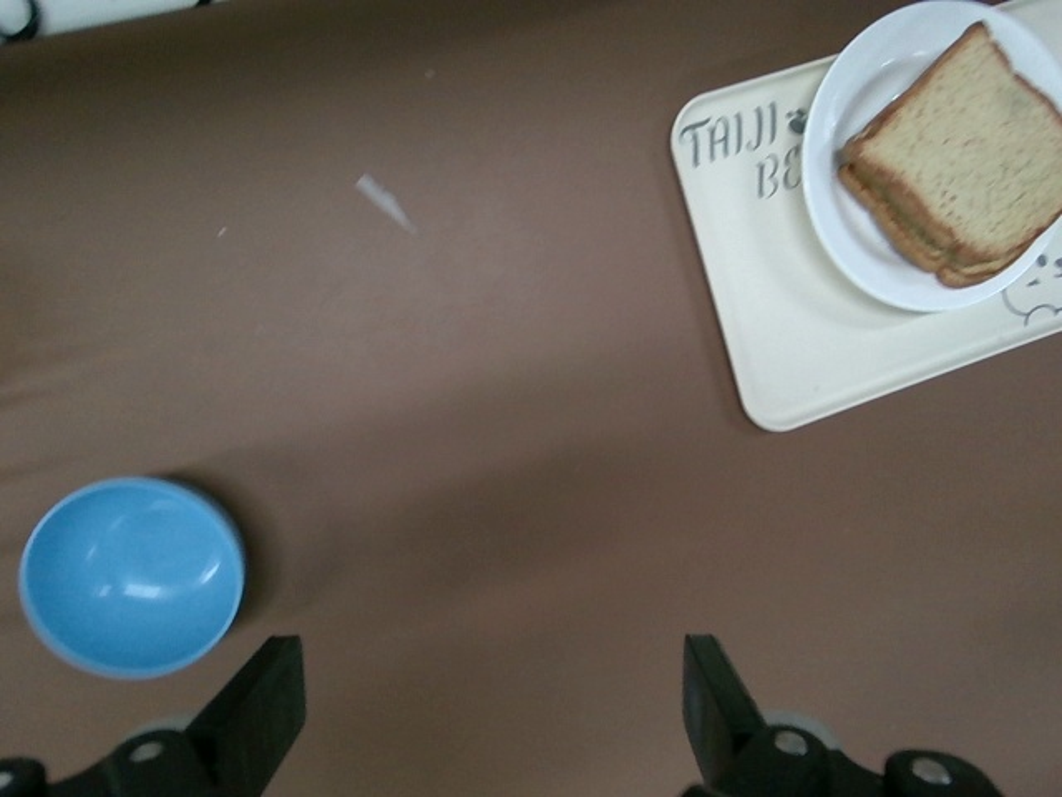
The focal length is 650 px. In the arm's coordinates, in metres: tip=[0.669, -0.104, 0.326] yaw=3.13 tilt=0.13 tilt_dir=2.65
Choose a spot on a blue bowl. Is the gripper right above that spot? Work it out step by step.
Blue bowl: at (130, 573)
Where the gripper would land: (471, 424)
Error right in the picture ≈ -0.247 m
Error up in the picture ≈ -0.094 m
Picture right, in the arm's axes = (cos(yaw), sin(yaw)) = (cos(3.13), sin(3.13)) = (-1.000, 0.012)
Picture up, in the arm's axes = (-sin(yaw), cos(yaw)) = (-0.012, -1.000)
Move = error right × picture right + error up × picture up = -0.247 × (-1.000, 0.012) + (-0.094) × (-0.012, -1.000) = (0.248, 0.091) m
Goal = tip + move = (0.669, -0.104) + (0.248, 0.091) = (0.917, -0.013) m
Length of the move = √(0.248² + 0.091²) = 0.264 m
Lined up (within 0.02 m)? 0.264 ≥ 0.02, so no
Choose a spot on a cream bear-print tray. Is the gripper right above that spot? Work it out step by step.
Cream bear-print tray: at (817, 349)
Where the gripper would land: (471, 424)
Error right in the picture ≈ 0.280 m
Error up in the picture ≈ 0.048 m
Picture right, in the arm's axes = (cos(yaw), sin(yaw)) = (cos(3.13), sin(3.13)) = (-1.000, 0.012)
Picture up, in the arm's axes = (-sin(yaw), cos(yaw)) = (-0.012, -1.000)
Move = error right × picture right + error up × picture up = 0.280 × (-1.000, 0.012) + 0.048 × (-0.012, -1.000) = (-0.281, -0.045) m
Goal = tip + move = (0.669, -0.104) + (-0.281, -0.045) = (0.388, -0.149) m
Length of the move = √((-0.281)² + (-0.045)²) = 0.285 m
Lined up (within 0.02 m)? 0.285 ≥ 0.02, so no
